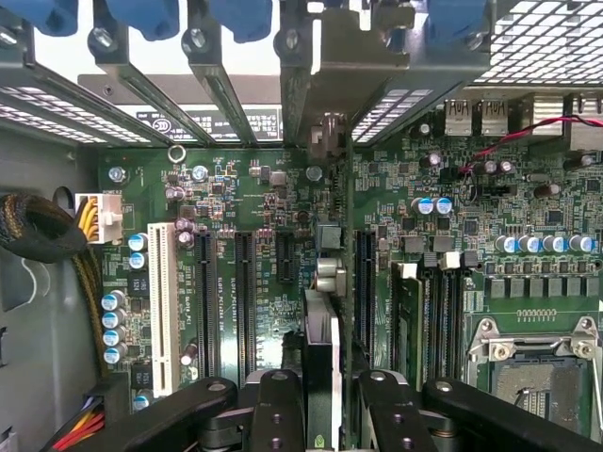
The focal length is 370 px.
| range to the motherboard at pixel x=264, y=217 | 192 millimeters. |
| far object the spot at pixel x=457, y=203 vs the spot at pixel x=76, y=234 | The spot at pixel x=457, y=203. |
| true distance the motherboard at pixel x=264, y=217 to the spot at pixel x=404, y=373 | 109 millimeters. |
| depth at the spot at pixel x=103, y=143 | 174 millimeters. |
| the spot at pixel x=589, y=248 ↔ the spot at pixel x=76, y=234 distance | 245 millimeters. |
